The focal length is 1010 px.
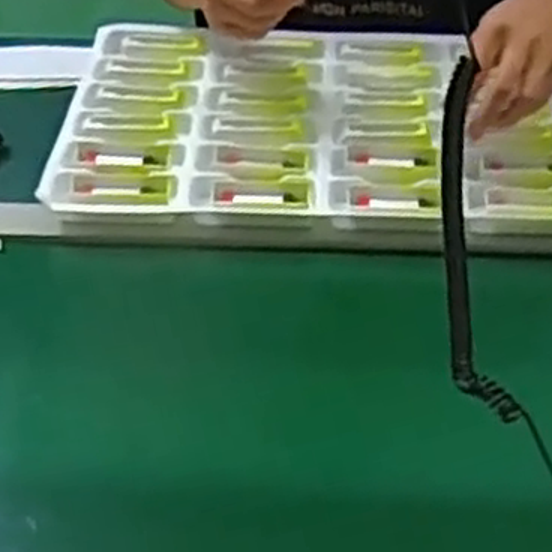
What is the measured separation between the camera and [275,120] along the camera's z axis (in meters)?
0.946

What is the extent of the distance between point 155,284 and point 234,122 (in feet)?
0.615

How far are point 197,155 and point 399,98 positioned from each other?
0.680 ft

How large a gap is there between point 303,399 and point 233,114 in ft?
0.910

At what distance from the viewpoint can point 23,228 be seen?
84.3 centimetres

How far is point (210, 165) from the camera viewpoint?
0.881 meters

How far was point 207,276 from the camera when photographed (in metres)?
0.840

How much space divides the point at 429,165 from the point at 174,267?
0.234 metres

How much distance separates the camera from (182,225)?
2.771 ft

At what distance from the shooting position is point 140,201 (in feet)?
2.799

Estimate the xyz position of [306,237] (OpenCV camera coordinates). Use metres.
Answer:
(0.026, -0.030, 0.834)

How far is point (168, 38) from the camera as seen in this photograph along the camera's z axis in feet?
3.496

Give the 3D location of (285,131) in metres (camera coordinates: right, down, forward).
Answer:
(0.010, -0.127, 0.932)

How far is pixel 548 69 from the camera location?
0.833 m

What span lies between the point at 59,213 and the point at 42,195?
0.068ft

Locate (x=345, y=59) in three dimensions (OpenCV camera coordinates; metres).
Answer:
(0.070, -0.210, 1.032)

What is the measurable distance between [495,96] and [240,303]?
26.6 cm

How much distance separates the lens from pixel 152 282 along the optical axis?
2.742 ft
